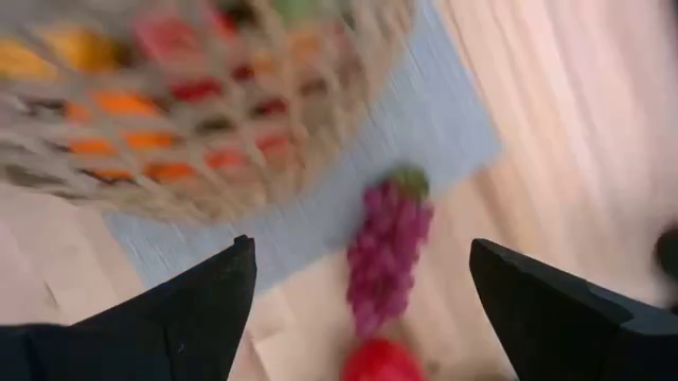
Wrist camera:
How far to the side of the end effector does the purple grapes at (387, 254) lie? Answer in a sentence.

The side offset from the fingertips to the purple grapes at (387, 254) works out to 30 mm right.

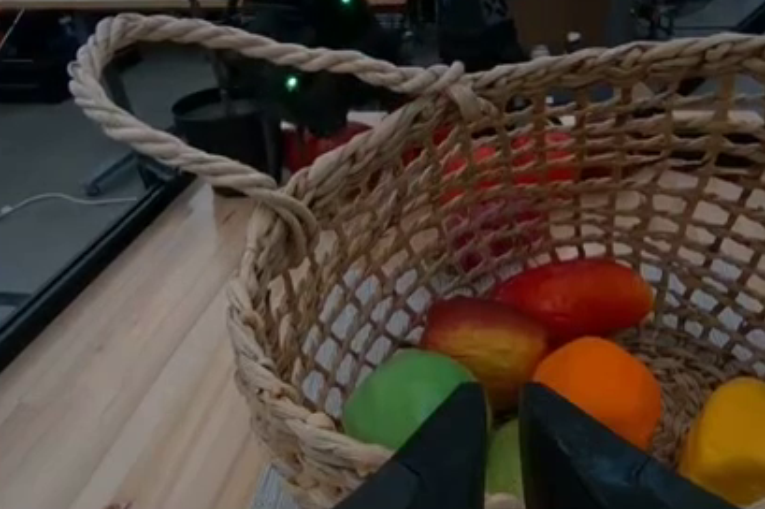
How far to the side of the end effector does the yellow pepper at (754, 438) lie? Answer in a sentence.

The side offset from the fingertips to the yellow pepper at (754, 438) works out to 133 mm right.

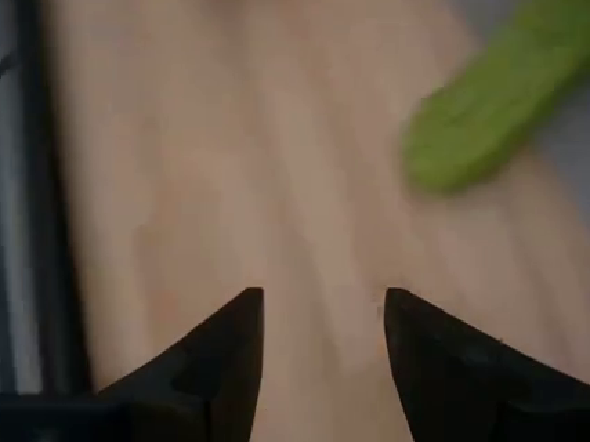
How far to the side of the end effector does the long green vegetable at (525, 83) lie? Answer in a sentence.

The side offset from the fingertips to the long green vegetable at (525, 83) works out to 77 mm right.

